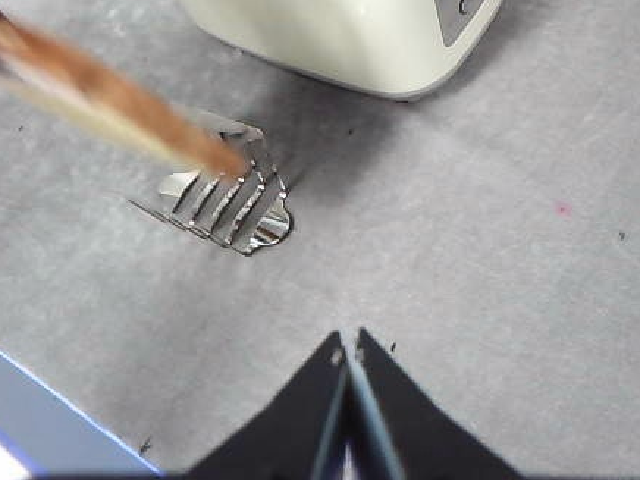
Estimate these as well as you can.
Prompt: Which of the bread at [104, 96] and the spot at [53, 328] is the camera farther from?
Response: the spot at [53, 328]

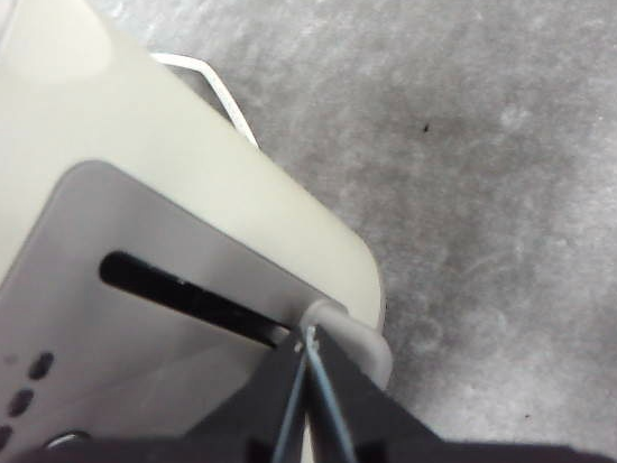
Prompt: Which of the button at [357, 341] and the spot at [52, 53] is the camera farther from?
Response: the button at [357, 341]

